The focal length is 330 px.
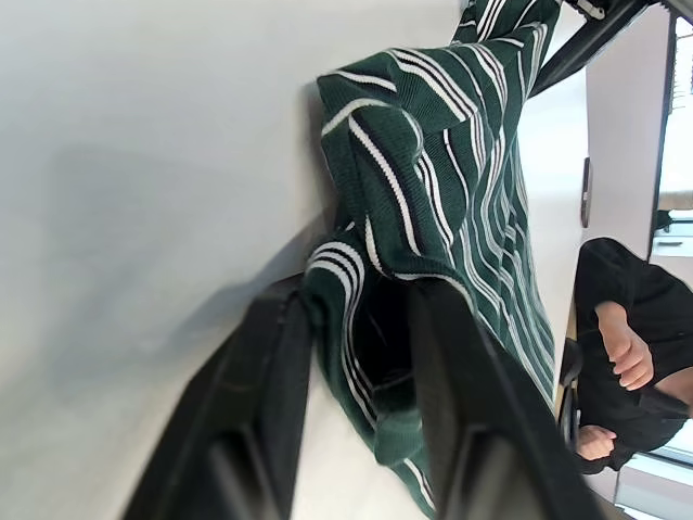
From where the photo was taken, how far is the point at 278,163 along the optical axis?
91 millimetres

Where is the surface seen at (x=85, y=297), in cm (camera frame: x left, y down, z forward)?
(5.1, 0.7, 6.4)

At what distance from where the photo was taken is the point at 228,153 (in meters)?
0.082

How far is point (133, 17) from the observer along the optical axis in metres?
0.069

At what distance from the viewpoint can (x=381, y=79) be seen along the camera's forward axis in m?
0.097

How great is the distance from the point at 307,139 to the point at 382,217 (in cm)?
3.3

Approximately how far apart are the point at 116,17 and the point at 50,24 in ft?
0.039

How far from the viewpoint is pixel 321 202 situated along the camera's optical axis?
10.2 cm

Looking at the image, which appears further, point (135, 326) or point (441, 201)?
point (441, 201)

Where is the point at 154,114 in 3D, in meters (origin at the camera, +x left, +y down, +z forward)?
(0.041, -0.031, 0.071)

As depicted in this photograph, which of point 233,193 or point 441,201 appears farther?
point 441,201

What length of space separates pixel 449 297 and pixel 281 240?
4.7 cm

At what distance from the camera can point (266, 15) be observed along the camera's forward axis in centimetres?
9.0

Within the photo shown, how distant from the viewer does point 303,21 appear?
9.9 centimetres

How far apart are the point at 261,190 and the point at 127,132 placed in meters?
0.030

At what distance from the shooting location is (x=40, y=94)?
59mm

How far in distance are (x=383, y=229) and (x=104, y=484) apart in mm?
85

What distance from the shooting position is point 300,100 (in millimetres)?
97

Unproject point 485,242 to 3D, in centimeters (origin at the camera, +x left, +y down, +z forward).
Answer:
(-7.7, -1.0, 18.4)

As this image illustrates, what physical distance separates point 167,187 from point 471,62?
0.388ft
